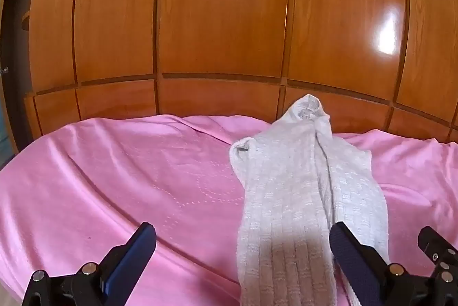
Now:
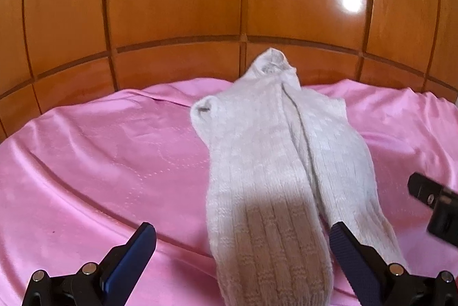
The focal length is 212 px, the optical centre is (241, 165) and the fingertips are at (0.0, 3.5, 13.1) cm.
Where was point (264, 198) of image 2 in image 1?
[289, 240]
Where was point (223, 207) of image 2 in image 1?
[253, 243]
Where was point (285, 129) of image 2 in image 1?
[314, 180]
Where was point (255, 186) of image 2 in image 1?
[282, 229]
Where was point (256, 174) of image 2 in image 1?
[284, 218]
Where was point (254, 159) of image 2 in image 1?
[284, 204]
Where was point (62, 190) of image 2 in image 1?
[101, 201]
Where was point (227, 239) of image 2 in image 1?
[253, 270]
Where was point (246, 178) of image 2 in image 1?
[275, 221]
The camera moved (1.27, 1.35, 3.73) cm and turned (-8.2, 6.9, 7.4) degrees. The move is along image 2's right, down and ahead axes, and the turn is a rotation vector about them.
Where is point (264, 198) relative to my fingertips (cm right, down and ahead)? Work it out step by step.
In image 1: (289, 240)
Lens distortion: small
With the camera's turn undone = (289, 240) rotated by (8.2, -6.9, -7.4) degrees = (268, 201)
Shift in x = 268 - 264 = 4 px, too small to triangulate
Depth ≈ 21.1 cm
Right of the camera = (x - centre x) * depth / focal length = (264 - 241) * 21.1 / 212 = 2.3 cm
Down from the camera = (y - centre y) * depth / focal length = (198 - 165) * 21.1 / 212 = 3.3 cm
From the fingertips = (right, down, depth) - fingertips = (2.3, 3.3, 21.1) - (0.0, 3.5, 13.1) = (2.3, -0.2, 8.0) cm
Would closing now pinch that exact spot? no
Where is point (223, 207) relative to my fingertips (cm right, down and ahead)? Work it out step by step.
In image 1: (253, 243)
Lens distortion: too large to triangulate
Depth ≈ 21.4 cm
Right of the camera = (x - centre x) * depth / focal length = (223 - 241) * 21.4 / 212 = -1.8 cm
Down from the camera = (y - centre y) * depth / focal length = (207 - 165) * 21.4 / 212 = 4.2 cm
From the fingertips = (right, down, depth) - fingertips = (-1.8, 4.2, 21.4) - (0.0, 3.5, 13.1) = (-1.8, 0.7, 8.3) cm
Would closing now pinch that exact spot? no
